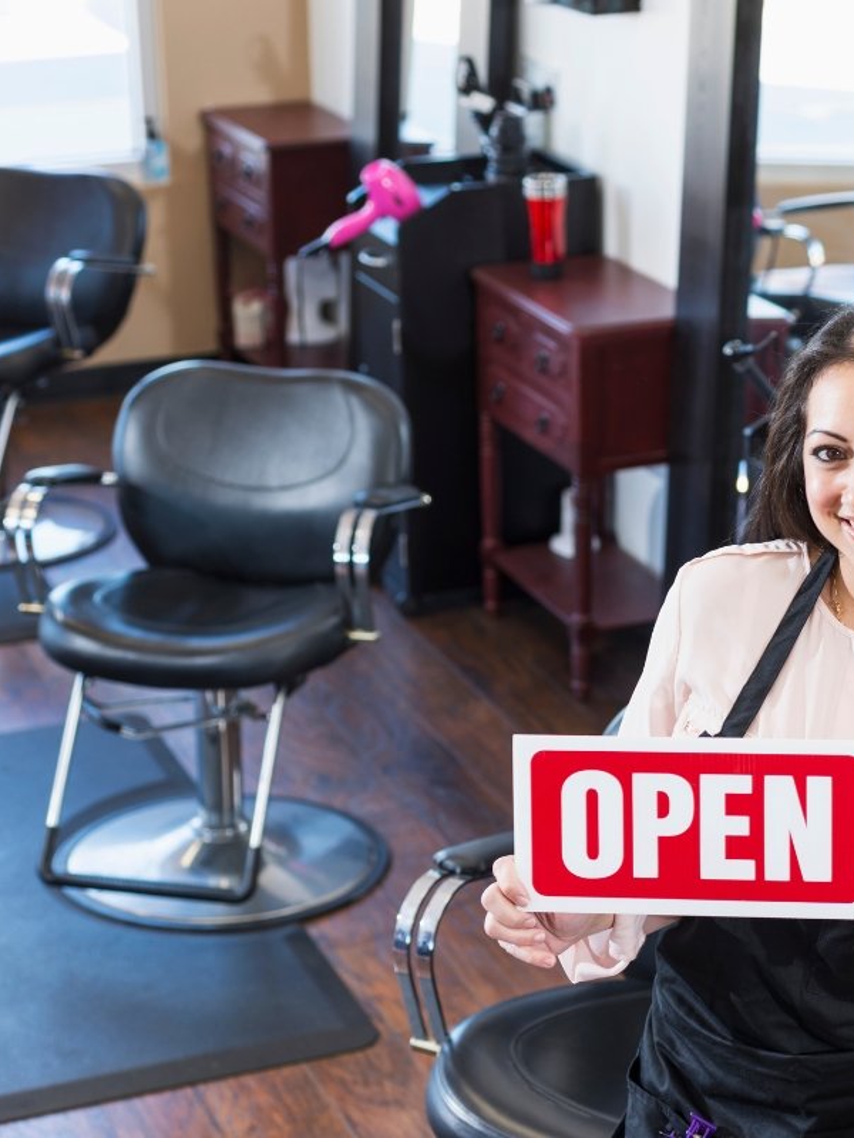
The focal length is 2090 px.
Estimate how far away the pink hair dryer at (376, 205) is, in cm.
502.3
